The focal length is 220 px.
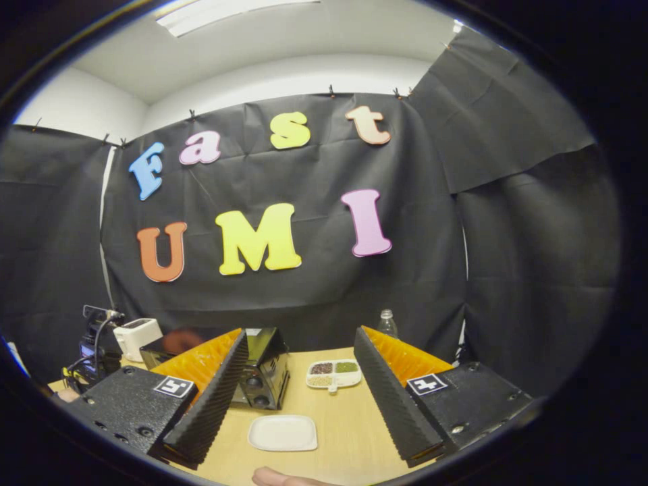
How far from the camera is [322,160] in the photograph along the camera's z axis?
3.017ft

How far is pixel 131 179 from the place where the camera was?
0.79 meters

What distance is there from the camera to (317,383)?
49.4cm

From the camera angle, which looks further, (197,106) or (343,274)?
(197,106)

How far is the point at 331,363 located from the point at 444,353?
2.258 feet

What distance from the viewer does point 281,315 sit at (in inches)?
32.33

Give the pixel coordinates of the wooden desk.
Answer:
[347, 432]

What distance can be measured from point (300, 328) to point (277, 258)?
0.34 m

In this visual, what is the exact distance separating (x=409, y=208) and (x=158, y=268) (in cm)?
120.4

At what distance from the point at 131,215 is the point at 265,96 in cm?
113.4

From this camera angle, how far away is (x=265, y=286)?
842 millimetres

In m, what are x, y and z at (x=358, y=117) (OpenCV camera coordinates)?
(0.203, -0.742, 0.952)

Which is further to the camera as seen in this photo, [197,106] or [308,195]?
[197,106]

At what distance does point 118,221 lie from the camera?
2.514 feet

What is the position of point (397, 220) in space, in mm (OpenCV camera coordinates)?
(324, -111, 909)

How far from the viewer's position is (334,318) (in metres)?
0.84

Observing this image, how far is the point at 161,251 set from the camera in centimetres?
81.0

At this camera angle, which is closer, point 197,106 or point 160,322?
point 160,322

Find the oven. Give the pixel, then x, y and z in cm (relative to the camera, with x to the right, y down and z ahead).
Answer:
(262, 371), at (-11.9, 30.7, 36.9)
